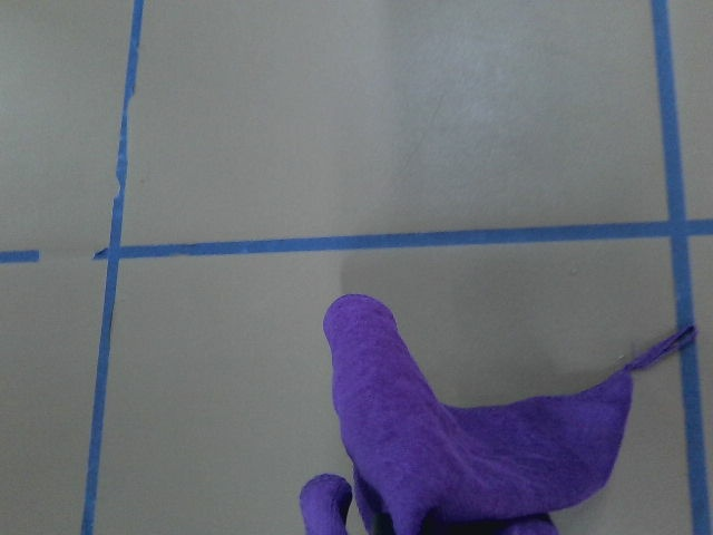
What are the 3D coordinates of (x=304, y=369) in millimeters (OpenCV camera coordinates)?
(-36, 71, 352)

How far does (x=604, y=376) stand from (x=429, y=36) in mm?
257

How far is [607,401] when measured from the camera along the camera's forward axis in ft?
0.975

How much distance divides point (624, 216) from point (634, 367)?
0.092m

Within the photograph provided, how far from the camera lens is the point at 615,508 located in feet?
0.977

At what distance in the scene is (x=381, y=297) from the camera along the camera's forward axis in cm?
34.8

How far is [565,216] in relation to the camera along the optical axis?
32.9cm

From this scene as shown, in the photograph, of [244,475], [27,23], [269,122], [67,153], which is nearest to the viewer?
[244,475]

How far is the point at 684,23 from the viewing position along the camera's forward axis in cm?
33.1

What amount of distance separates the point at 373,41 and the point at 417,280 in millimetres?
179

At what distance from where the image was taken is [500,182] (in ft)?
1.121

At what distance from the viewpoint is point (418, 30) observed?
37.1 centimetres

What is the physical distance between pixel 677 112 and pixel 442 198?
0.155m

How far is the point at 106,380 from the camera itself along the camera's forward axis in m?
0.384

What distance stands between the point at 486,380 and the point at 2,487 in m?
0.369

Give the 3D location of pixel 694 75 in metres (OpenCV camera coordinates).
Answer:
(0.213, -0.121, 0.324)

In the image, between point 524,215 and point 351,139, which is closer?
point 524,215

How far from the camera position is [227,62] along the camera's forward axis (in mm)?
403

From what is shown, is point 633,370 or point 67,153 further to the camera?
point 67,153

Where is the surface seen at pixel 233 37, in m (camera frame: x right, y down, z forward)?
(-0.098, -0.180, 0.406)

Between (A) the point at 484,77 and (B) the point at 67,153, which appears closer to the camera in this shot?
(A) the point at 484,77

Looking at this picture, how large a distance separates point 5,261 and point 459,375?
0.372 meters

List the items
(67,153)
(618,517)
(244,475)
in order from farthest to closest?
(67,153), (244,475), (618,517)
